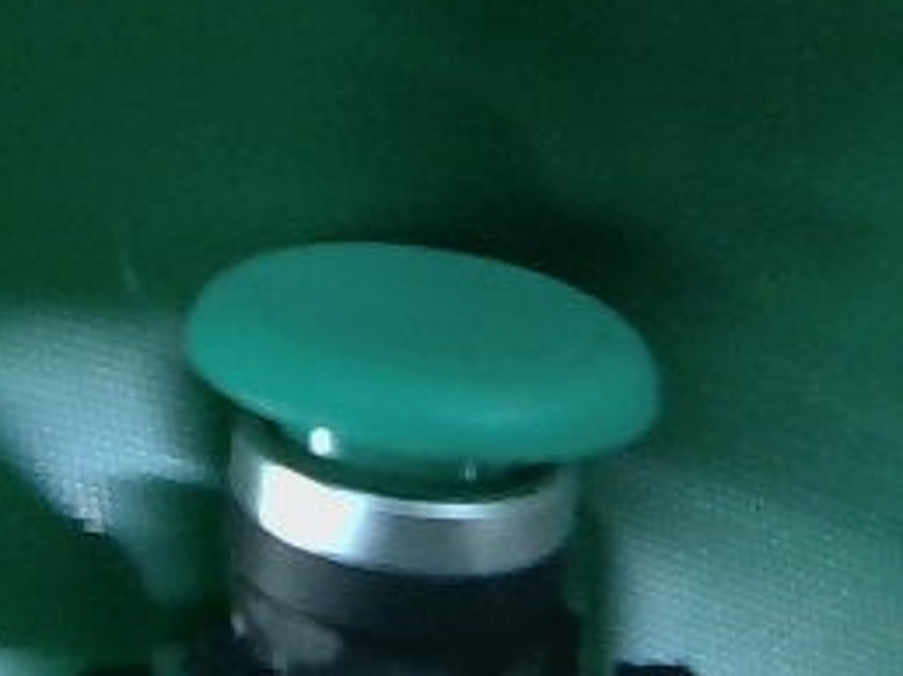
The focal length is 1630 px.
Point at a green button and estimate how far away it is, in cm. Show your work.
Location: (411, 359)
Edges: (191, 322), (657, 400)
Apparent size = √((657 − 191)² + (400 − 322)²) = 472 px
Actual size ≈ 3.9 cm
Distance from the camera = focal length × actual size ÷ apparent size = 1630 × 3.9 ÷ 472 = 13.5 cm
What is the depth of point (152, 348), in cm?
14.6
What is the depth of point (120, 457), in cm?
14.7
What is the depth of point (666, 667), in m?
0.145
